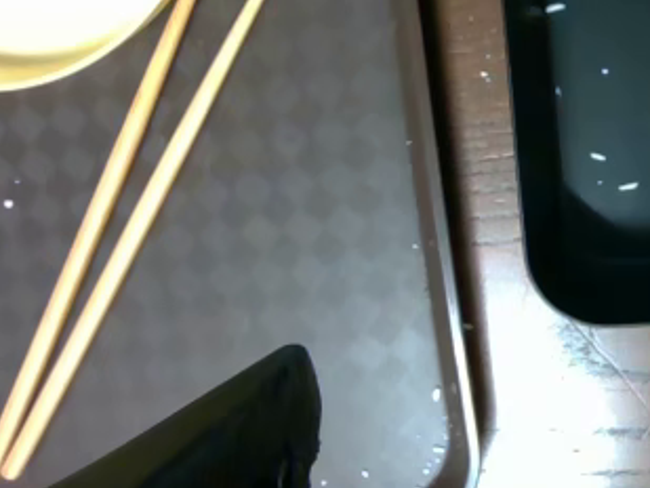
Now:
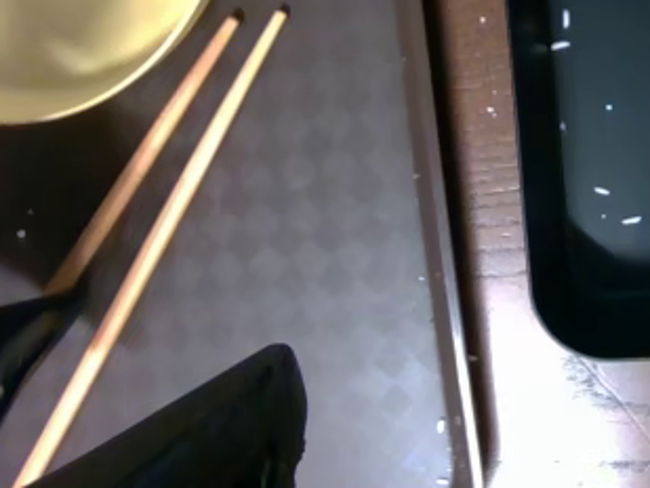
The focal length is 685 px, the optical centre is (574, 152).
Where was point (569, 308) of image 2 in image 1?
[565, 275]
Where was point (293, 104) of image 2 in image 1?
[283, 69]
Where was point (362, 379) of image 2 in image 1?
[357, 349]
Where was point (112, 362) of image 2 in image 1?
[105, 330]
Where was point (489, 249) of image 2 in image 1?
[483, 216]
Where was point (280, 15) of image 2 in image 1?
out of view
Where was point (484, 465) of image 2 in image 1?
[481, 433]
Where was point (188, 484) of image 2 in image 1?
on the gripper
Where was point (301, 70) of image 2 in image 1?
[291, 34]
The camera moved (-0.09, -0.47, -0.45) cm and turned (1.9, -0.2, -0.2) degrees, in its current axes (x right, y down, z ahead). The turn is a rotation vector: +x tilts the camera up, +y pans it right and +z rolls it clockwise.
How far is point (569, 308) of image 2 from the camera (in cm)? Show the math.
Match in image 1: (565, 275)
Lens distortion: small
Corrected for the turn = (565, 275) rotated by (-1.9, 0.2, 0.2) degrees = (567, 299)
Disparity in y = 299 - 308 = -9 px, too small to triangulate
Estimated depth ≈ 25.5 cm
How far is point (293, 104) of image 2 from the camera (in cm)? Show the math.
Match in image 1: (283, 69)
Lens distortion: small
Corrected for the turn = (283, 69) rotated by (-1.9, 0.2, 0.2) degrees = (287, 91)
Disparity in y = 91 - 104 = -13 px
Pixels from centre = 91 - 152 = -61 px
Depth = (focal length × move down - pixels from centre × move ahead) / disparity = (685 × (-0.47) - (-61) × (-0.45)) / (-13) = (-321.95 - 27.45) / (-13) = -349.4 / (-13) = 26.9 cm
